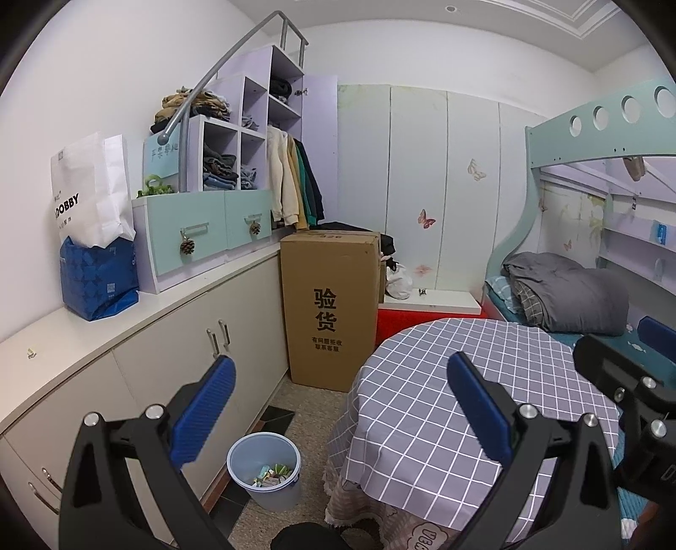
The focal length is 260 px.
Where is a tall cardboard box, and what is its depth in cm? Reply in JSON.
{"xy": [331, 309], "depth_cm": 119.2}
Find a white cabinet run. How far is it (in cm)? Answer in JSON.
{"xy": [177, 338], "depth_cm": 59.8}
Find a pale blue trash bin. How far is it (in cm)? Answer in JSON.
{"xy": [265, 473], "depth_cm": 75.2}
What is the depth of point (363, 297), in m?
1.147
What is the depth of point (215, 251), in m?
0.878
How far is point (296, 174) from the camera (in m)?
1.269
